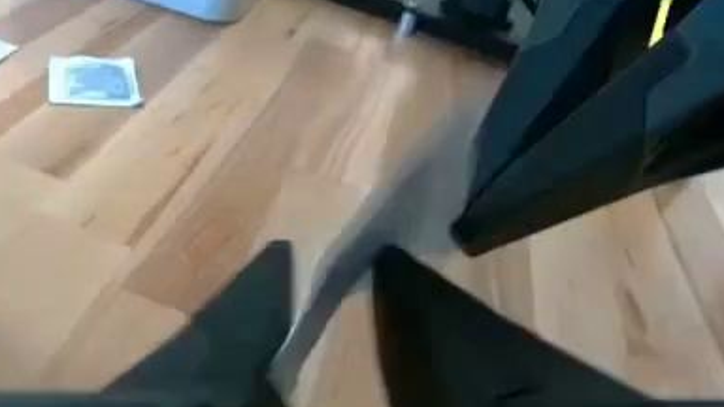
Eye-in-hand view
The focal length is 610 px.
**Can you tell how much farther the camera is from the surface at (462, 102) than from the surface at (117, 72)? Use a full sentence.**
Along the optical axis, the surface at (462, 102) is offset behind the surface at (117, 72) by 105 millimetres.

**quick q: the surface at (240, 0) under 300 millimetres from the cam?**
no

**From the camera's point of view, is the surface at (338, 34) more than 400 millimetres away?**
yes

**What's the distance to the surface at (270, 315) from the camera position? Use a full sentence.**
The distance from the camera to the surface at (270, 315) comes out to 76 millimetres.

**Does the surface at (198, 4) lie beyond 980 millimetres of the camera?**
no

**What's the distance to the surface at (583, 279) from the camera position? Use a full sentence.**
The camera is separated from the surface at (583, 279) by 330 millimetres.

